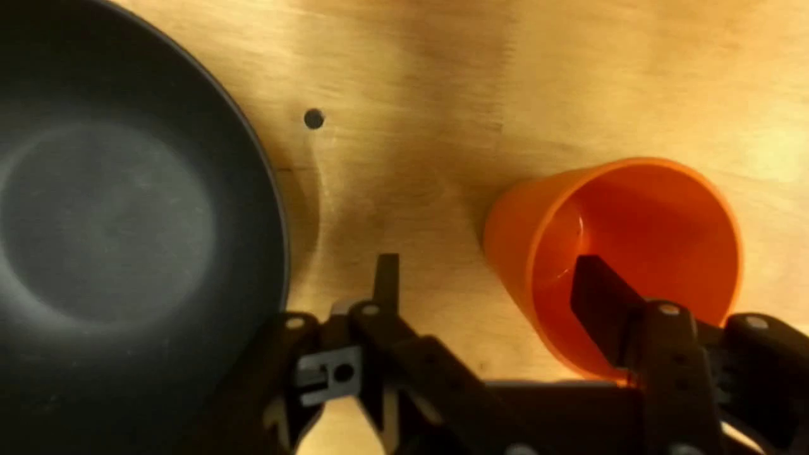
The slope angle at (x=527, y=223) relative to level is 83°.
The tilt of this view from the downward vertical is 11°.
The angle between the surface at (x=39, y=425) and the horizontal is 73°.
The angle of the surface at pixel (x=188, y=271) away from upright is 88°.
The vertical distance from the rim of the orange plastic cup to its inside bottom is 8.3 centimetres.
